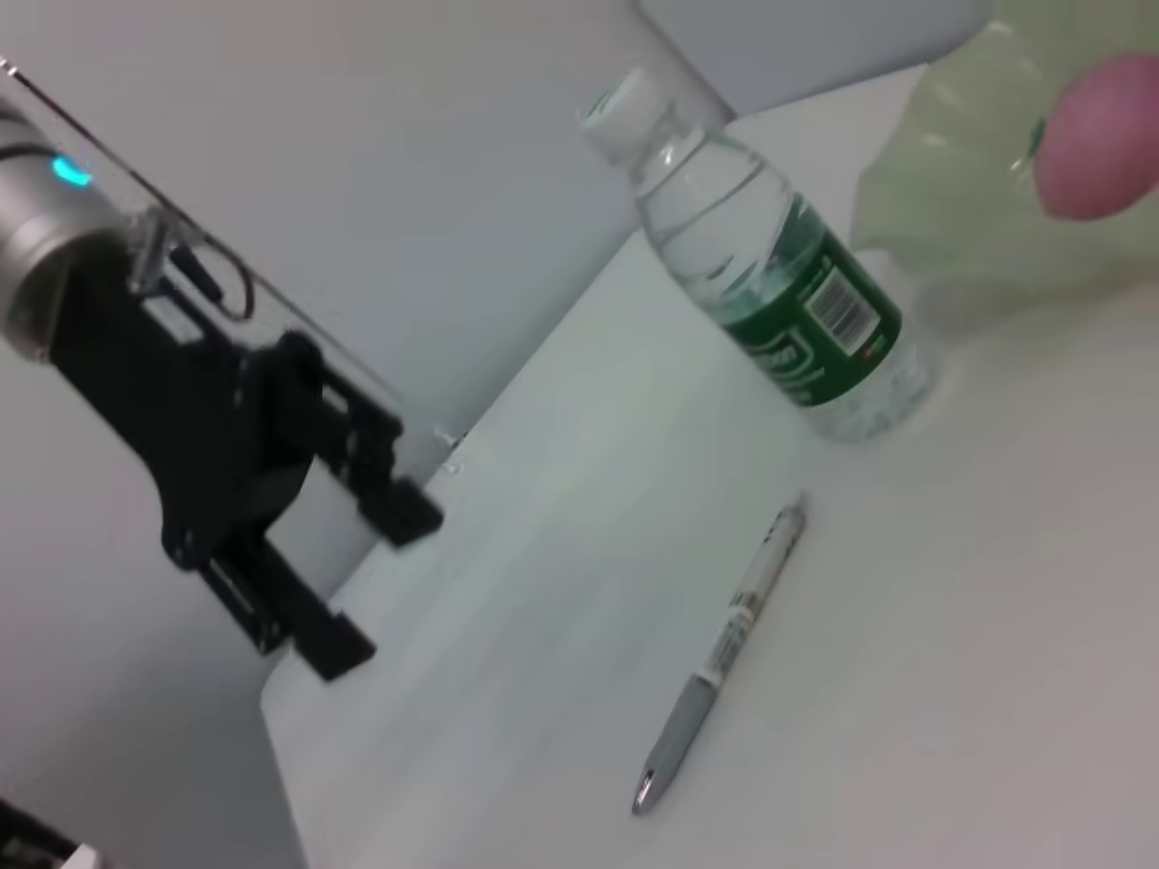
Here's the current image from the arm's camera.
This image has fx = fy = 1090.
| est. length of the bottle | 178 mm |
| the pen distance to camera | 432 mm |
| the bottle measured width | 58 mm |
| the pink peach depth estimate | 395 mm |
